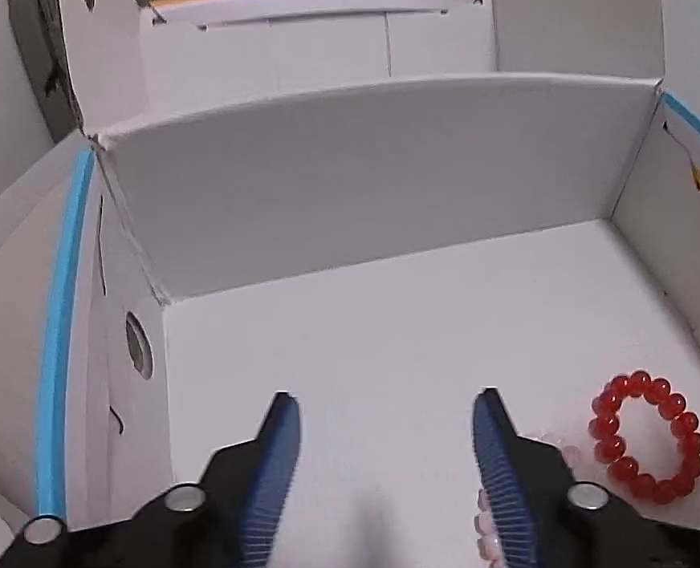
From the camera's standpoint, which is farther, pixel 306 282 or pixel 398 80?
pixel 306 282

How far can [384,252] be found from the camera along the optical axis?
30.9 cm

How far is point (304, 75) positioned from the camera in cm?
42.7

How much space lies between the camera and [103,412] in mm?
152

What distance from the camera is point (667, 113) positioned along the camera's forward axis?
0.837ft

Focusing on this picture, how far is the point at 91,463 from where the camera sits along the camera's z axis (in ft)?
0.433

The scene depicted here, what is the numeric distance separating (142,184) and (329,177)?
0.097 m

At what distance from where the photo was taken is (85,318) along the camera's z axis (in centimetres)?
15.6

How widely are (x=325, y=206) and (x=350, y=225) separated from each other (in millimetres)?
22

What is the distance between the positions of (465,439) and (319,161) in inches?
6.28

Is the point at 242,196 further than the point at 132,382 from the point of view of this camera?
Yes

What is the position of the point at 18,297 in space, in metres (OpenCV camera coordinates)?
(-0.248, 0.009, 0.308)

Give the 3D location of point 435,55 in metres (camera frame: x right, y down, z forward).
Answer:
(0.082, -0.226, 0.446)

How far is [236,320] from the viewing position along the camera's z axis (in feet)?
0.931

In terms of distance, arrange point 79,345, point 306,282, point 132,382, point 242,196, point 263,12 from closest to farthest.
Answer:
point 79,345 < point 132,382 < point 242,196 < point 306,282 < point 263,12

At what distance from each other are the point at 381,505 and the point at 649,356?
0.186 m

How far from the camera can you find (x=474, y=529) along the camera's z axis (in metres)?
0.205

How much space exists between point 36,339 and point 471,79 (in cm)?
31.4

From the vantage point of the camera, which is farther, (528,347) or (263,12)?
(263,12)

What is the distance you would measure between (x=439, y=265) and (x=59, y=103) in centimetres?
69.6

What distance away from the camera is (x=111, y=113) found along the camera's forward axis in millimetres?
247

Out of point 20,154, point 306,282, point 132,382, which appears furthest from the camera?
point 20,154

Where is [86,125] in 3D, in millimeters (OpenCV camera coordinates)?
(-125, -74, 200)
